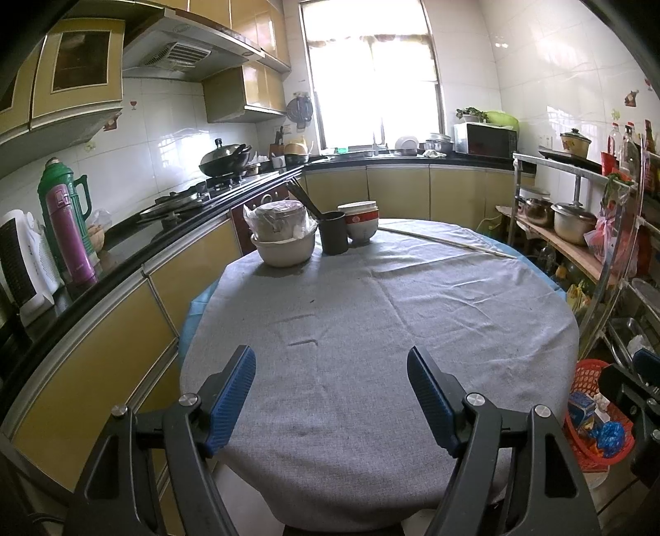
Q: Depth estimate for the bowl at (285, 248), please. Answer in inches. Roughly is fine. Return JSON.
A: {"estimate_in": 24}
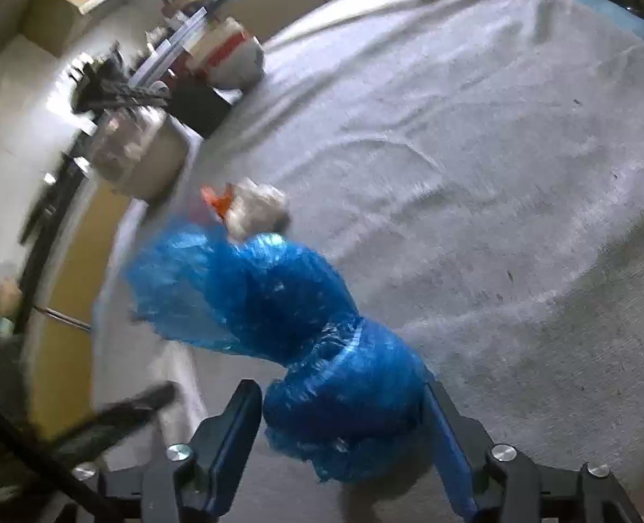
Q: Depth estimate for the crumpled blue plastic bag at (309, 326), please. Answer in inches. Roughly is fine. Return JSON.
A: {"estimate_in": 4}
